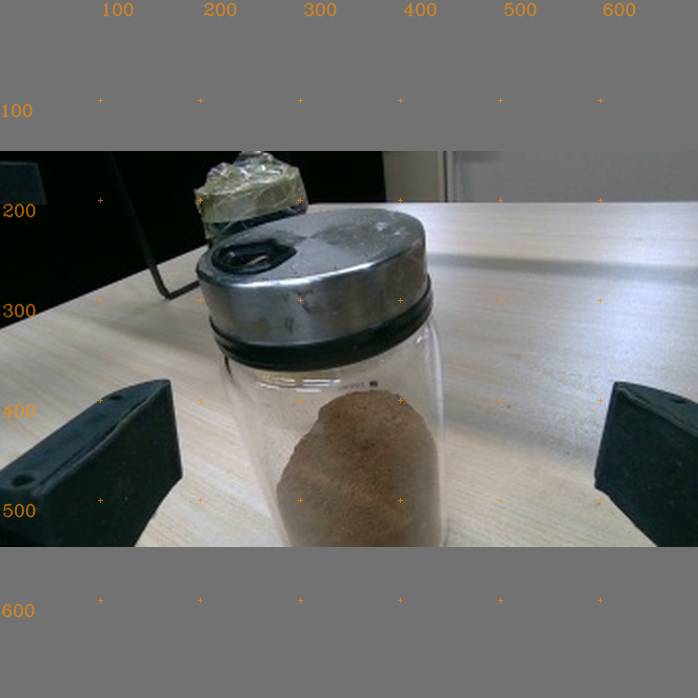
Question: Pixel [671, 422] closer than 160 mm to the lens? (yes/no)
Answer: Yes

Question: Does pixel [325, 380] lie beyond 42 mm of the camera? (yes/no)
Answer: Yes

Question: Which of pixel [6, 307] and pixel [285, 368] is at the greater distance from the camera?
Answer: Pixel [6, 307]

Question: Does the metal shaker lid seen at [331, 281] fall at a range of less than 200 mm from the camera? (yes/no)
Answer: Yes

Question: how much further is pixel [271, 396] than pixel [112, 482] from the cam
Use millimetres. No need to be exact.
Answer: ~31 mm

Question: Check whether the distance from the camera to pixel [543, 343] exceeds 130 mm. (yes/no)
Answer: Yes

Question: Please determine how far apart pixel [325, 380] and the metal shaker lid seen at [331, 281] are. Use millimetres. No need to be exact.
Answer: ~22 mm

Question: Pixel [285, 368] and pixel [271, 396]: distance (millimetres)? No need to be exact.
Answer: ~11 mm

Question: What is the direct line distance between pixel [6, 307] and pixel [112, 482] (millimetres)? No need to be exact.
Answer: ~1041 mm

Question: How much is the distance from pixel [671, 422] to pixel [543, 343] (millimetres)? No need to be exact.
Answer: ~190 mm

